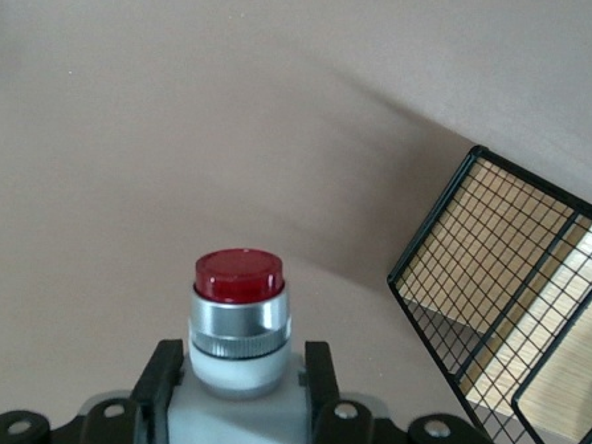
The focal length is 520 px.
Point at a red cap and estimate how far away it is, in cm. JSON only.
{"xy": [239, 275], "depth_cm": 13.3}
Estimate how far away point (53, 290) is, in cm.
48.5
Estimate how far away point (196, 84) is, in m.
0.430
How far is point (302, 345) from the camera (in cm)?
52.7
